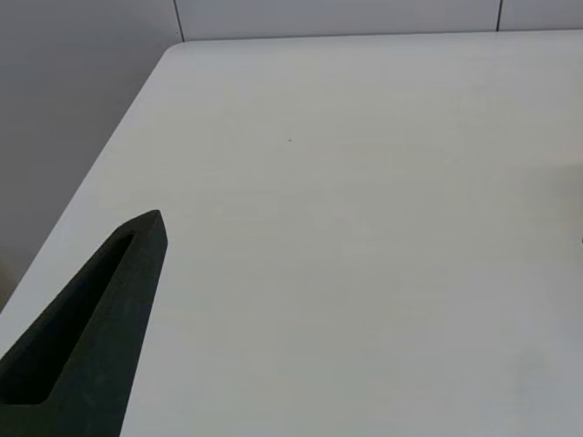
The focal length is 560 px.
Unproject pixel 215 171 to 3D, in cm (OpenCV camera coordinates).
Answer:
(-6.5, -4.1, 50.1)

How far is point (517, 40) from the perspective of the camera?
2.200ft

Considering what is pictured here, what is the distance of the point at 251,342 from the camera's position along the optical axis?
1.148ft

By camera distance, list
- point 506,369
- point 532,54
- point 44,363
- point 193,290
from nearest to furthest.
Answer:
point 44,363 → point 506,369 → point 193,290 → point 532,54

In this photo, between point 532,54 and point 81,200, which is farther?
point 532,54

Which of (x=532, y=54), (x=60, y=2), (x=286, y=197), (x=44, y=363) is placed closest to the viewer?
(x=44, y=363)

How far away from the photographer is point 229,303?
1.242ft

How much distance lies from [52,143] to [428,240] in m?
0.634

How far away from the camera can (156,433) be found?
0.307 meters

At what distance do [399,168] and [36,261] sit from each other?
0.295m

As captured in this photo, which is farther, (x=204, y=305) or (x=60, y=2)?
(x=60, y=2)

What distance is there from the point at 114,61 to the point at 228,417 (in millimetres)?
578

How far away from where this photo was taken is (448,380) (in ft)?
1.027

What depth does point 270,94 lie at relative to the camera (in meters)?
0.603

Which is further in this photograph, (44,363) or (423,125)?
(423,125)

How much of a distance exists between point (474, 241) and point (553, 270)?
0.194 feet

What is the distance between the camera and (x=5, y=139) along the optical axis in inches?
33.35

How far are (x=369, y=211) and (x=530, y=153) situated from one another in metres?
0.167

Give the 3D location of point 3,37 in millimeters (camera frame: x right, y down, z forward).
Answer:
(-359, -226, 749)

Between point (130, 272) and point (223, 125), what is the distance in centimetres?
47.1

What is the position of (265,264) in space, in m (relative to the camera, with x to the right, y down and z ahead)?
(-0.018, 0.033, 0.403)

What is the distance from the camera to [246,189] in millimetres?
476

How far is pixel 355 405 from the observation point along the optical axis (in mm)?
307
